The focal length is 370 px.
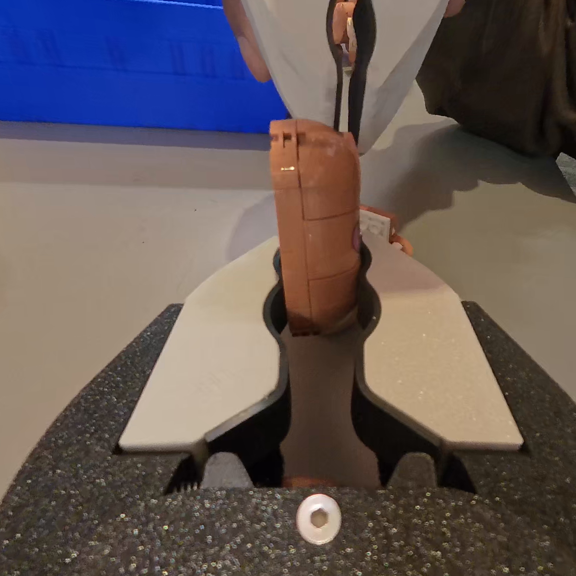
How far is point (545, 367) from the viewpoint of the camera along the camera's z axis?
194 millimetres

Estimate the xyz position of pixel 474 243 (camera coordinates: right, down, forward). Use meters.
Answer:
(0.137, -0.033, 0.258)

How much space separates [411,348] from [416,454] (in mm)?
25

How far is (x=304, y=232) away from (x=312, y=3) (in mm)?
63

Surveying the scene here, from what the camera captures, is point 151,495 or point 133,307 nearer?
point 151,495

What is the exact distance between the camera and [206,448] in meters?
0.07

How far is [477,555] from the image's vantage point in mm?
46

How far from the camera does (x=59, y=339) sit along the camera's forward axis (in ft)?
0.66

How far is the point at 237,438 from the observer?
7.0 cm

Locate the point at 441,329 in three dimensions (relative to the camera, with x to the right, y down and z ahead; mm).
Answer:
(36, 9, 83)

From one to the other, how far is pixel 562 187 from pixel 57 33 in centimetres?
42.9

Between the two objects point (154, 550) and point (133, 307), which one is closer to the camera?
point (154, 550)

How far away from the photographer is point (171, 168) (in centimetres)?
30.6

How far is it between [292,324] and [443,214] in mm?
222

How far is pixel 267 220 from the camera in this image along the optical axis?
26.7 cm

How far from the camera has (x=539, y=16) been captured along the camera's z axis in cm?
23.8

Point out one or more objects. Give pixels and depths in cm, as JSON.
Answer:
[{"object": "blue plastic bin", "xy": [81, 39], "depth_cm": 28.2}, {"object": "grey table", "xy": [72, 230], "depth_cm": 25.5}, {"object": "brown lego model", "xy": [318, 230], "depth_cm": 9.2}]
